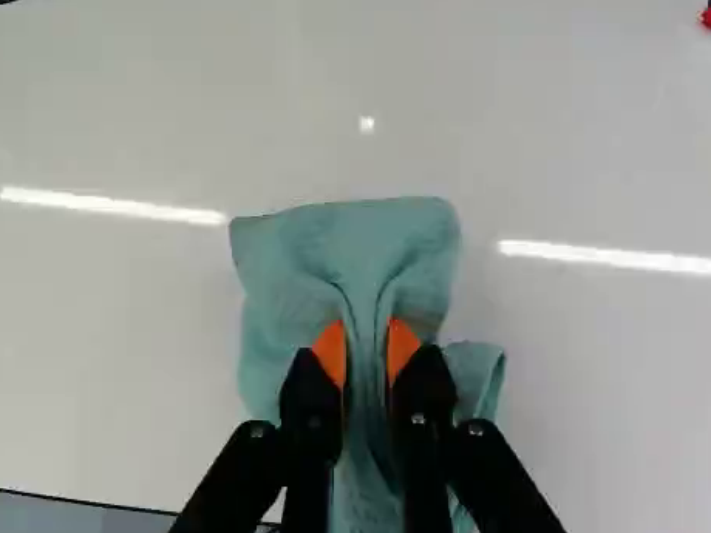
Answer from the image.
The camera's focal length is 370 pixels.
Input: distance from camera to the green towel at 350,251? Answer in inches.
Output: About 6.0 inches from the camera.
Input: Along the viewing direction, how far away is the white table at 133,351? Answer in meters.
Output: 0.273 meters from the camera.
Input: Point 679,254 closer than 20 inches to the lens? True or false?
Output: True
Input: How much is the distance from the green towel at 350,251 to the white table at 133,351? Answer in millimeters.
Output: Just about 213 millimeters.
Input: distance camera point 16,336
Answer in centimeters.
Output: Point 16,336 sits about 28.0 centimeters away.
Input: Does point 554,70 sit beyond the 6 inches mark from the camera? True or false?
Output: True
